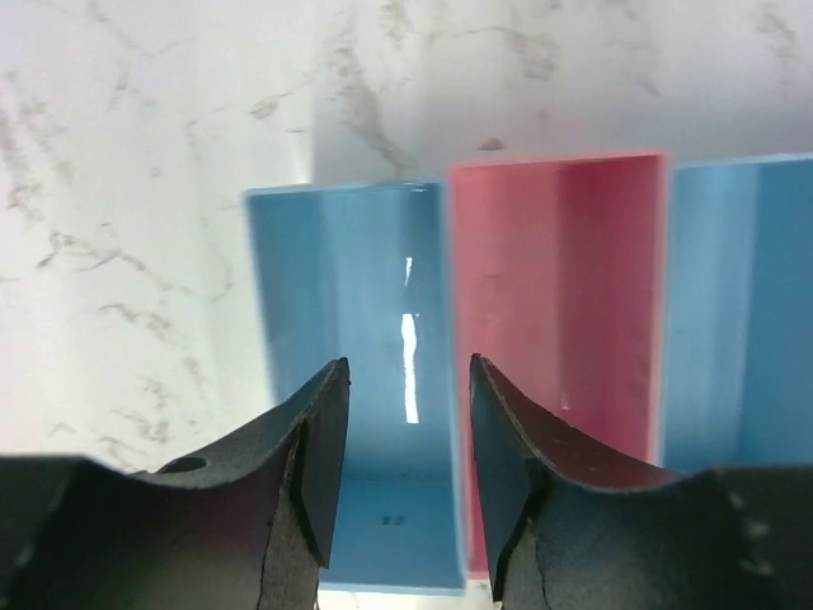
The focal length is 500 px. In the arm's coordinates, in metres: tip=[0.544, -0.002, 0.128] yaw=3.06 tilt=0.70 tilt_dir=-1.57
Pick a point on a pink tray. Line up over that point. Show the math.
Pink tray: at (559, 280)
Where the gripper would land: (426, 304)
Gap right in the image ≈ 0.066 m
Gap up in the image ≈ 0.013 m
Image right, in the arm's axes = (cos(yaw), sin(yaw)) = (cos(3.06), sin(3.06)) = (-0.997, 0.082)
Image up, in the arm's axes = (-sin(yaw), cos(yaw)) = (-0.082, -0.997)
Move = gap right × image right + gap up × image up = 0.066 × (-0.997, 0.082) + 0.013 × (-0.082, -0.997) = (-0.067, -0.008) m
New position = tip + move = (0.544, -0.002) + (-0.067, -0.008) = (0.477, -0.010) m
Length of the move = √((-0.067)² + (-0.008)²) = 0.067 m
Already lined up (within 0.02 m)? 0.067 ≥ 0.02, so no
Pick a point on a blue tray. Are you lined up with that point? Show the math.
Blue tray: at (343, 280)
Where the gripper would land: (426, 304)
Gap right in the image ≈ -0.042 m
Gap up in the image ≈ 0.014 m
Image right, in the arm's axes = (cos(yaw), sin(yaw)) = (cos(3.06), sin(3.06)) = (-0.997, 0.082)
Image up, in the arm's axes = (-sin(yaw), cos(yaw)) = (-0.082, -0.997)
Move = gap right × image right + gap up × image up = -0.042 × (-0.997, 0.082) + 0.014 × (-0.082, -0.997) = (0.041, -0.017) m
New position = tip + move = (0.544, -0.002) + (0.041, -0.017) = (0.585, -0.019) m
Length of the move = √(0.041² + (-0.017)²) = 0.044 m
Lined up (within 0.02 m)? 0.044 ≥ 0.02, so no
